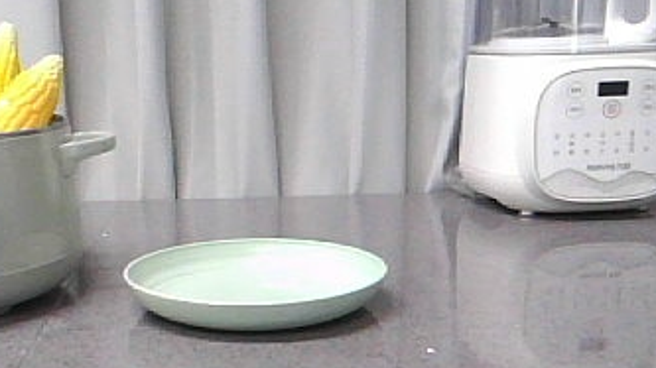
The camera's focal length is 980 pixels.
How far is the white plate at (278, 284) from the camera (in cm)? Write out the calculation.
Real size ≈ 18.9 cm
Opposite edges: (129, 284), (379, 284)
Size in pixels = 379 - 129 = 250 px
Distance = focal length * real size / size in pixels = 980 * 18.9 / 250 = 74.1 cm
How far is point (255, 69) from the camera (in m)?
1.16
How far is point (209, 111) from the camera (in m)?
1.19
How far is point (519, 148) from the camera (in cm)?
99.5
